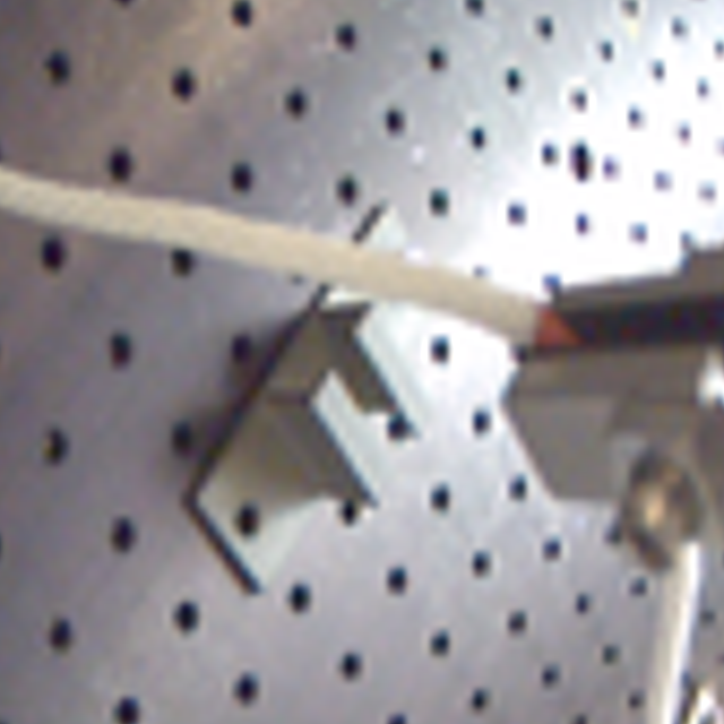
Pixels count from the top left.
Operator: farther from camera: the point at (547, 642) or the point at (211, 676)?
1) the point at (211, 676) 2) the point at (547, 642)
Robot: 2
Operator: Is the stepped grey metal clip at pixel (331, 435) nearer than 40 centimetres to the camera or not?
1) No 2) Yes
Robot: 2
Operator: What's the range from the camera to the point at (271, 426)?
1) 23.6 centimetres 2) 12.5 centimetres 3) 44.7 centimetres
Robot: 1
